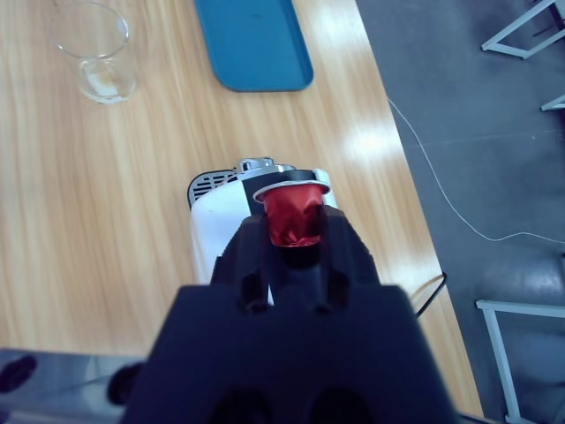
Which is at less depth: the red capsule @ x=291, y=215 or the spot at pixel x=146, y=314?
Pretty sure it's the red capsule @ x=291, y=215.

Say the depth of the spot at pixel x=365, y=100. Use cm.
The spot at pixel x=365, y=100 sits about 49.4 cm away.

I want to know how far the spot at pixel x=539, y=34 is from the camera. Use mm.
Somewhere near 2627 mm.

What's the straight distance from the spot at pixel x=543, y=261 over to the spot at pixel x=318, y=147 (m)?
Just about 2.439 m.

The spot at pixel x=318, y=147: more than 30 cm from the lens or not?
yes

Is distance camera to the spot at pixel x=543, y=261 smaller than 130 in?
yes

